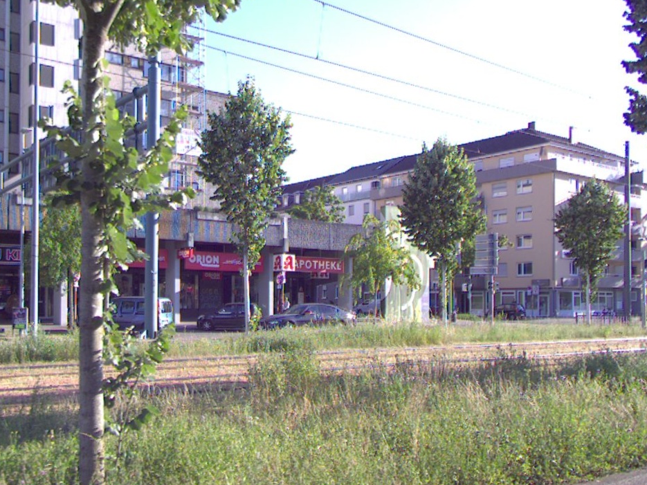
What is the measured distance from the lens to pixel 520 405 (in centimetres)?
706

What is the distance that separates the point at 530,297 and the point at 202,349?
63.4 meters

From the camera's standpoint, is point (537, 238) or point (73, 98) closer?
point (73, 98)

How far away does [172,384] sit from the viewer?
9.48 m

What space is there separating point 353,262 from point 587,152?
47264mm

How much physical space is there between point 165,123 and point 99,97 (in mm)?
578

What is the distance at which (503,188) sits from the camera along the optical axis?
76.2m

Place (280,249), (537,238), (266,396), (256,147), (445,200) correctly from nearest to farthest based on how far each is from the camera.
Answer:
1. (266,396)
2. (256,147)
3. (445,200)
4. (280,249)
5. (537,238)

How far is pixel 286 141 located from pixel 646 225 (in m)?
72.4

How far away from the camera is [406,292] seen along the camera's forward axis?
52822 mm

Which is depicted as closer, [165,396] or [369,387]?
[165,396]

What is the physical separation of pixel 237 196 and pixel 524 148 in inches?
2444

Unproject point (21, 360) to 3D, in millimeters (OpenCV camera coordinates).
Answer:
(-5956, 2221, 12629)

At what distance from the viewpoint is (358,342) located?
18.3 m

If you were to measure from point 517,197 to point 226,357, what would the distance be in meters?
65.2

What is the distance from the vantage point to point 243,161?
1878 centimetres

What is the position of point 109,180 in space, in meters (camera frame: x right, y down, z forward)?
(-1.46, -0.41, 4.53)

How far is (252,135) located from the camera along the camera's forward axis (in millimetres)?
18963

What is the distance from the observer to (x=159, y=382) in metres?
9.66

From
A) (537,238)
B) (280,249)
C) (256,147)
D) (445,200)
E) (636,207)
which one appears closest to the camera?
(256,147)

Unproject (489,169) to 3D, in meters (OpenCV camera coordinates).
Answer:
(17.27, -7.32, 77.08)

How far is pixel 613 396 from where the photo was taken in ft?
27.0

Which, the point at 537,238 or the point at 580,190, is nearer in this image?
the point at 580,190
